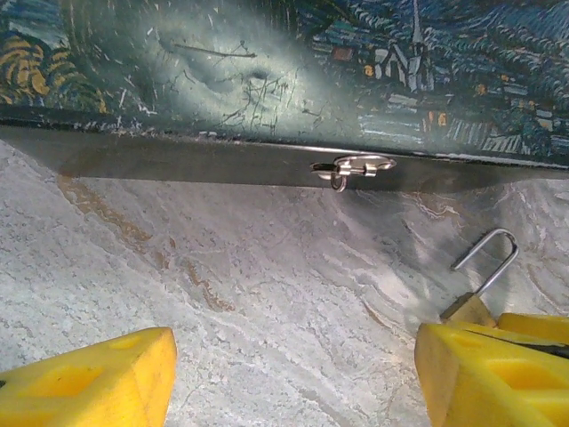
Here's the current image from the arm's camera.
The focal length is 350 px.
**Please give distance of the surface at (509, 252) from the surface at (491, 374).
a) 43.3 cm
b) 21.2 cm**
b

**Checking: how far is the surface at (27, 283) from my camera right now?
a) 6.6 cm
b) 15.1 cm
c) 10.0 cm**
b

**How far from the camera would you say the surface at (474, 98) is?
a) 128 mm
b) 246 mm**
a

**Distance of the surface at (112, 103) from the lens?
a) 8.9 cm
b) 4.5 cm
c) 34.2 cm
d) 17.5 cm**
a

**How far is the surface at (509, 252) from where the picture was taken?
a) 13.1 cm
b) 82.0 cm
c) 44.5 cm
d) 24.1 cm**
d

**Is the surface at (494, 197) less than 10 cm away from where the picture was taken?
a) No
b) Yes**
a

